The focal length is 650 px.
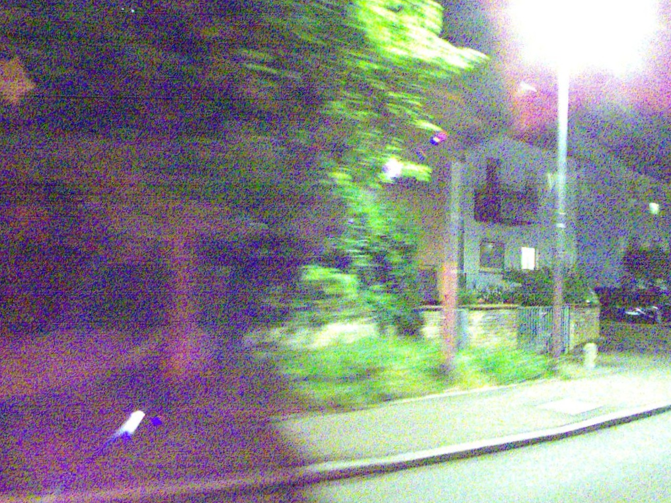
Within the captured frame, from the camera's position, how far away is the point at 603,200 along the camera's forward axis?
115ft

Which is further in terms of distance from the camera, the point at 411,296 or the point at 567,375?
the point at 411,296

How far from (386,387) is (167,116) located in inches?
165

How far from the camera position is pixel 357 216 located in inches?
457

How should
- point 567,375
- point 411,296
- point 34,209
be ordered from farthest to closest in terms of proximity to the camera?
point 411,296 > point 567,375 > point 34,209

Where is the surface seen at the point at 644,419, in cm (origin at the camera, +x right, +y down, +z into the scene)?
(372, 196, 810)

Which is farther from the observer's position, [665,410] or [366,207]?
[366,207]

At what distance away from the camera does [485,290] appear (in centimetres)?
2242

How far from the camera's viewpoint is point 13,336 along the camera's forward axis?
800 centimetres

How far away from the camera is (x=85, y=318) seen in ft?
28.0

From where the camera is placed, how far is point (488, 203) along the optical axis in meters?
23.9

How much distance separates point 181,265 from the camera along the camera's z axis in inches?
307

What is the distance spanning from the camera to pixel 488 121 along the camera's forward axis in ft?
28.6

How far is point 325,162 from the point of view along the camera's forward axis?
11.5 m

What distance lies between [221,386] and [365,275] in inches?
232

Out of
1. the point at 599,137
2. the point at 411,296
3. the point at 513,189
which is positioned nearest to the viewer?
the point at 411,296

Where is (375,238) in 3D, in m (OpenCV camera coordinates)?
(0.73, -0.22, 12.54)

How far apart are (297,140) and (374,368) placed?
4.49 meters

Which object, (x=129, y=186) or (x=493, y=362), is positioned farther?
(x=493, y=362)

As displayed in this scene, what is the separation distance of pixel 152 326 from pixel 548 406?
5.32 meters

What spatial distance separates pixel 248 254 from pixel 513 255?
60.9 feet

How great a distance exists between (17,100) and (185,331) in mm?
3552

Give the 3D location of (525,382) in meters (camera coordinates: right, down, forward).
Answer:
(2.80, 1.87, 9.83)
